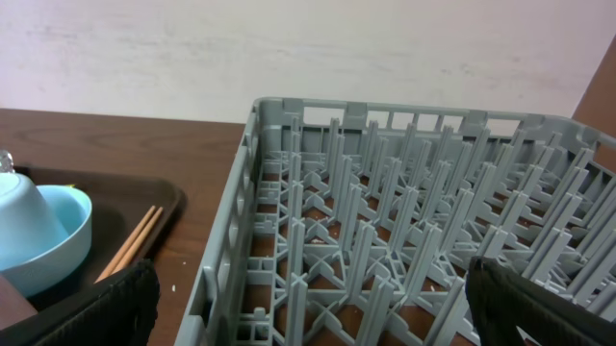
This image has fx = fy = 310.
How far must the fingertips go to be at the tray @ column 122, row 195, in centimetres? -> 36.9 centimetres.
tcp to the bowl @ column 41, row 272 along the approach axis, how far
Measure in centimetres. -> 12.2 centimetres.
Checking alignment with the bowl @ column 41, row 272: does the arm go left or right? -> Left.
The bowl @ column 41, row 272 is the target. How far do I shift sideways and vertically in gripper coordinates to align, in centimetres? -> 21.6 centimetres left, 10.9 centimetres down.
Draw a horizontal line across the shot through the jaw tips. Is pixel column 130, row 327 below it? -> Yes.
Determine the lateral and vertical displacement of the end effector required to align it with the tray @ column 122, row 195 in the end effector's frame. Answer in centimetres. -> 22.9 centimetres left, 11.6 centimetres down.
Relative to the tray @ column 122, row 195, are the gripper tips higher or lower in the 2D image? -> Lower.
